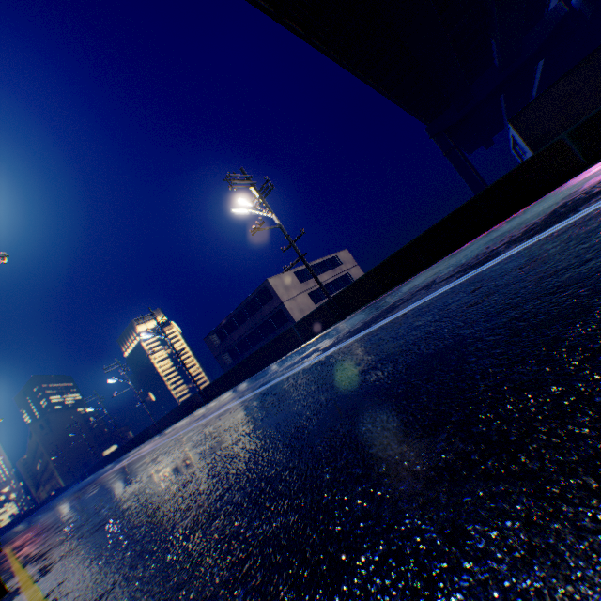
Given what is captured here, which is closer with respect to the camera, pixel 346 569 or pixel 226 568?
pixel 346 569

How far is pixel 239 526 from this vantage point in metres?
1.98

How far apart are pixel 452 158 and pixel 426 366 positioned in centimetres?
4751

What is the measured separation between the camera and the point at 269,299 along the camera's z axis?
110ft

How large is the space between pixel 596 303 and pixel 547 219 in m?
4.92

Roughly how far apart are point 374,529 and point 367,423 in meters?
1.00

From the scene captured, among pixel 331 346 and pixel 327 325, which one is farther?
pixel 327 325

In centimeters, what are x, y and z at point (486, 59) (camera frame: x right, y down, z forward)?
(2078, -2685, 3350)

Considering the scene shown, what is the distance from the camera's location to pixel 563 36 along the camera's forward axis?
3272 cm

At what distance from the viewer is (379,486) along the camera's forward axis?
1.46 meters

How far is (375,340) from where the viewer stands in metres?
5.04

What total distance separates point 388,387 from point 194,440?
264 inches

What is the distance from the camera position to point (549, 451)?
1.07 meters

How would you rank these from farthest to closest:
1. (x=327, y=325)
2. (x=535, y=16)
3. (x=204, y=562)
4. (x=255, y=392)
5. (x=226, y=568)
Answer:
(x=535, y=16), (x=327, y=325), (x=255, y=392), (x=204, y=562), (x=226, y=568)

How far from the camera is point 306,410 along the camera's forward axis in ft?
11.8

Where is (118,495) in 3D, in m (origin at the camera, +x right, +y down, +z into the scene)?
(-4.28, 4.58, 7.07)

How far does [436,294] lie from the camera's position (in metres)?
5.48

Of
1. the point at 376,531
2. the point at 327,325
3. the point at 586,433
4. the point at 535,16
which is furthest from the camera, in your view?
the point at 535,16

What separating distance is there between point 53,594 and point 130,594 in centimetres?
205

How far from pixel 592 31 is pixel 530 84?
8.86 m

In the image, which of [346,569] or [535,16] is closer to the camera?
[346,569]

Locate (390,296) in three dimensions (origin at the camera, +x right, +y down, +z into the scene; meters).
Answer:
(3.39, -0.16, 11.35)

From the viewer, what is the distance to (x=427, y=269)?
40.1 feet
